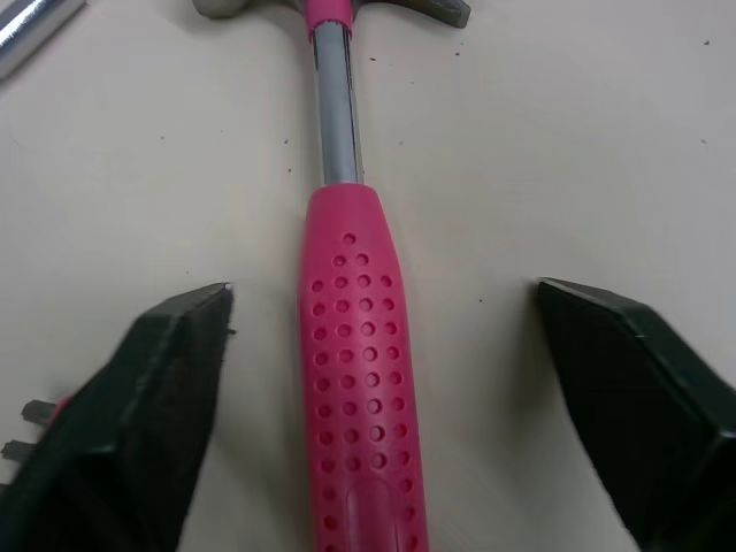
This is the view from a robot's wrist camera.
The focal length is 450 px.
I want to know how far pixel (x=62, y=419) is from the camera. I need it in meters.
I'd estimate 0.055 m.

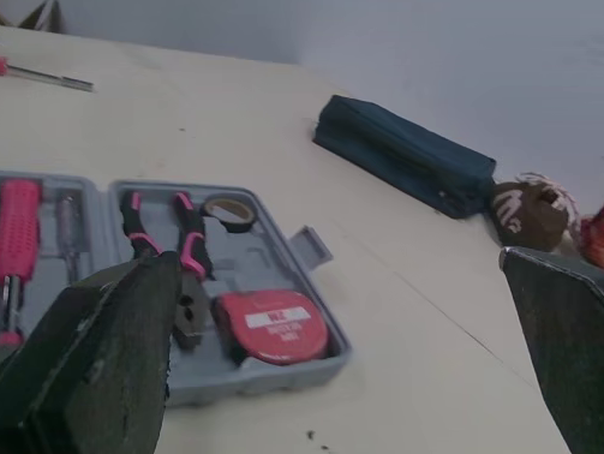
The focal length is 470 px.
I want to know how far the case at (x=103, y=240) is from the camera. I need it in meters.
I'd estimate 0.293 m.

